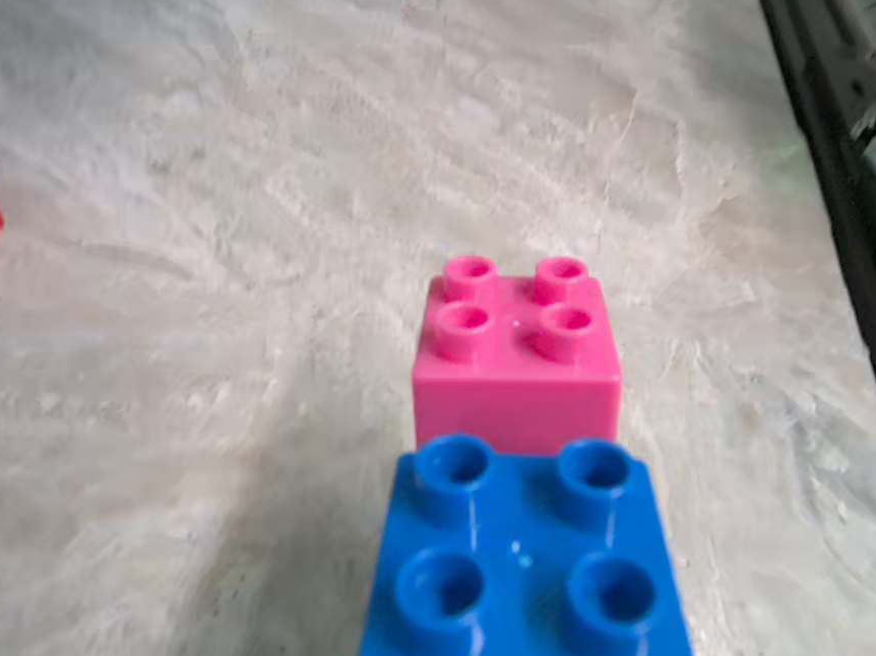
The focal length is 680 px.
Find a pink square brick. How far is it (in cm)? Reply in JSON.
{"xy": [512, 351], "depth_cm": 9.9}
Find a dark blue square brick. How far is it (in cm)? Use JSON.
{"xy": [523, 636], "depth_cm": 6.5}
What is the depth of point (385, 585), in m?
0.069
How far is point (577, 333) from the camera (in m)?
0.096
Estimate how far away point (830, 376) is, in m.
0.217
